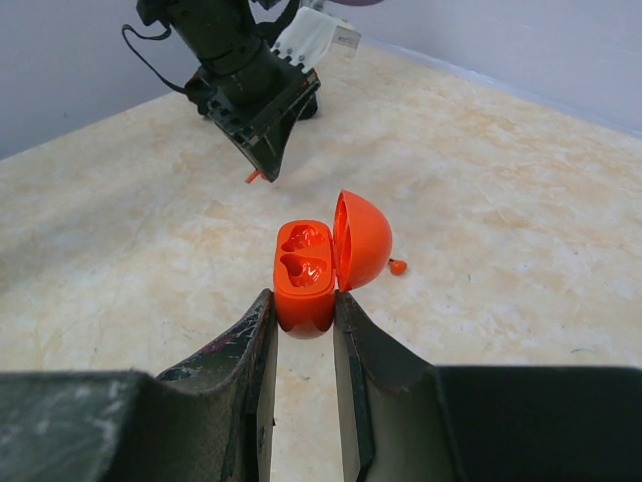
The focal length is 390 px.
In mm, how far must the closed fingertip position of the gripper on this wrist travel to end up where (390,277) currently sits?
230

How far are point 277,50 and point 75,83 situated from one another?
0.45 meters

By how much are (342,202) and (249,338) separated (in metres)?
0.06

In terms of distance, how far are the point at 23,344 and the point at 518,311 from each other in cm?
43.3

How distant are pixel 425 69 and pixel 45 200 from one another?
60.3 cm

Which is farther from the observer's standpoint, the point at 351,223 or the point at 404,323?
the point at 404,323

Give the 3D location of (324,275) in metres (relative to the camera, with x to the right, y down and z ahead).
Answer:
(0.001, 0.010, 0.127)

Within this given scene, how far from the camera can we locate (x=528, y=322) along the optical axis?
32.6cm

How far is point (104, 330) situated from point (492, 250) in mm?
368

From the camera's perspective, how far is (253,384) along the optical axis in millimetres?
79

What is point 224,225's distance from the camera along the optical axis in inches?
17.00

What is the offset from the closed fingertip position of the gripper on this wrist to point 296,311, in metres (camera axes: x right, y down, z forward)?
(-0.004, 0.001, -0.026)

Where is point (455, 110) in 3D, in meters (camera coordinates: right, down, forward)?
(0.196, -0.193, 0.566)

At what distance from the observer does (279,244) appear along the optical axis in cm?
14.4

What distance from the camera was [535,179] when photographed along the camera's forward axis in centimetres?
45.2

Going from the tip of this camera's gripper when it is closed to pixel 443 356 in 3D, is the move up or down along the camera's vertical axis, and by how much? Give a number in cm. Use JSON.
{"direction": "down", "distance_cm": 6.9}

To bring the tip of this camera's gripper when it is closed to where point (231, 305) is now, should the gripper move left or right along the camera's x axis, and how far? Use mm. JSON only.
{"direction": "left", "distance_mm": 78}

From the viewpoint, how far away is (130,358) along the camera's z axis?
12.89 inches

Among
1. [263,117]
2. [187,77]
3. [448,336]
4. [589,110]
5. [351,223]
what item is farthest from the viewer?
[187,77]

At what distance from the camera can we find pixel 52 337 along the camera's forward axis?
0.35 meters

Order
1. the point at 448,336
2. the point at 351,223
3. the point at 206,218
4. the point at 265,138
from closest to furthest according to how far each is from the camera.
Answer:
the point at 351,223, the point at 448,336, the point at 265,138, the point at 206,218

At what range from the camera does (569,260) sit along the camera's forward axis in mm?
368

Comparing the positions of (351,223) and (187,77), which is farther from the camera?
(187,77)

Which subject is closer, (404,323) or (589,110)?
(404,323)

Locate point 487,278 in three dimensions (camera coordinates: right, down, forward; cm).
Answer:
(15.3, 3.2, 36.0)

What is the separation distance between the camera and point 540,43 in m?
0.54

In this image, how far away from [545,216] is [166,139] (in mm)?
501
